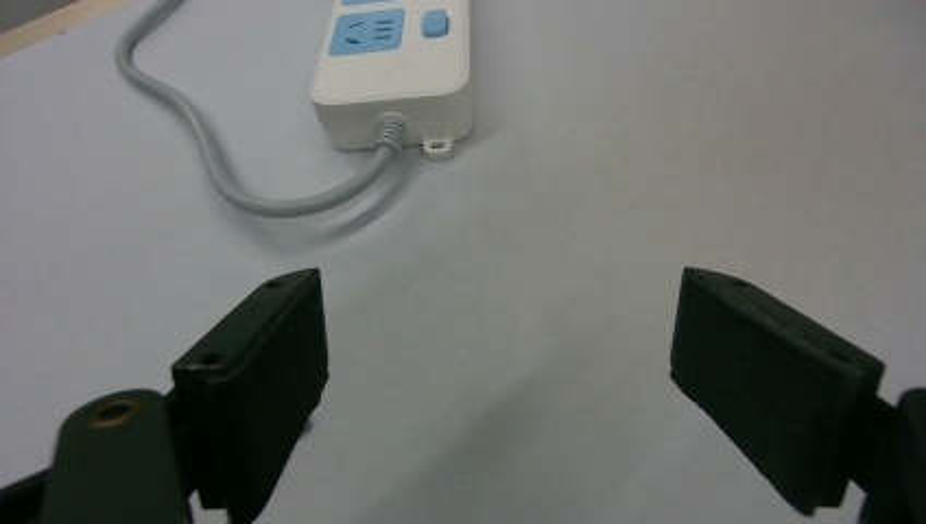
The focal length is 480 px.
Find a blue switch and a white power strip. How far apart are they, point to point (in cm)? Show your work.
Blue switch: pixel (437, 31), depth: about 21.7 cm
White power strip: pixel (394, 57), depth: about 21.3 cm
Difference across the image: about 2.4 cm
Depth difference = 21.7 - 21.3 = 0.4 cm
Distance = sqrt(difference across the image^2 + depth difference^2) = sqrt(2.4^2 + 0.4^2) = 2.4 cm
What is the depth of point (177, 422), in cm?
6.7
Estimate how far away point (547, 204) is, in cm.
19.8
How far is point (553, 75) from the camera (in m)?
0.242
